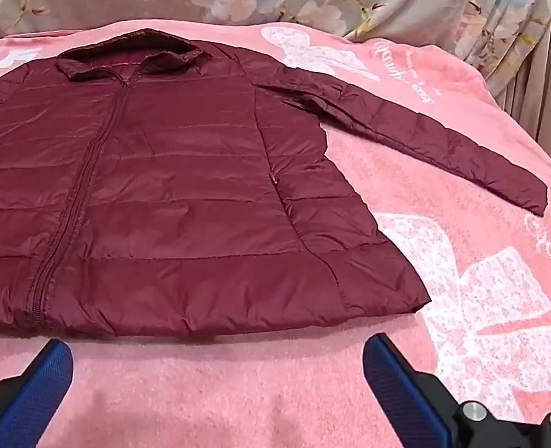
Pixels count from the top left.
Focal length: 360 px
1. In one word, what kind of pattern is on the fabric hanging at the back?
Floral
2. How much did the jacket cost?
Can't tell from the photo.
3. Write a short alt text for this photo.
A maroon jacket lies spread out on a pink and white cloth, with two dark gripper fingers in the foreground.
4. What's the depth of the spot at (487,118) in this frame?
25.4 inches.
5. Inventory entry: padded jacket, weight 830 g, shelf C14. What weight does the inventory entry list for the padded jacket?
The entry lists a weight of 830 g.
6. Looking at this photo, what's the depth of the pink blanket at (504,299)?
11.5 inches.
